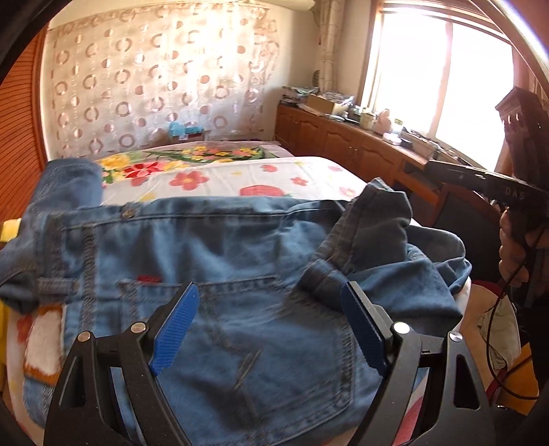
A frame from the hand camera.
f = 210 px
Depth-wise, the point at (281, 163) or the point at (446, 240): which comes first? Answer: the point at (446, 240)
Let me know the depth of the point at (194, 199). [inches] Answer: about 8.1 in
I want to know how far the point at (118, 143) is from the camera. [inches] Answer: about 57.5 in
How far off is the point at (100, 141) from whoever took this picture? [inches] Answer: about 52.9 in
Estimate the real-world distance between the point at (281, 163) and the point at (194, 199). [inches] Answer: about 10.8 in
